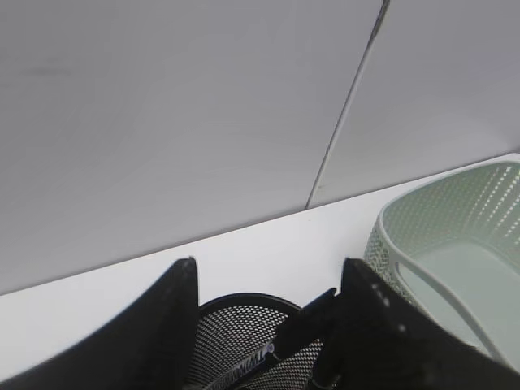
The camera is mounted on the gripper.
**Question:** With 9.4 centimetres more along my pointing direction, would I still be short of the dark pen at (276, 345)?
**Answer:** No.

**Question:** how far left right up down to get on the dark pen at (276, 345)
Reply in plain English.
**Answer:** 0 centimetres to the right and 6 centimetres down in the gripper's frame.

**Question:** how far is the basket at (455, 236) away from the gripper tips
Reply in plain English.
**Answer:** My estimate: 34 centimetres.

**Question:** Where do I need to move, side to side and up and down, to be pointing at the pen holder at (244, 326)? Reply in plain English.
**Answer:** That's 1 centimetre to the left and 6 centimetres down.

**Question:** Along the gripper's pointing direction, how far is the fingertip plane from the pen holder at (244, 326)? Reply in plain English.
**Answer:** 6 centimetres ahead.

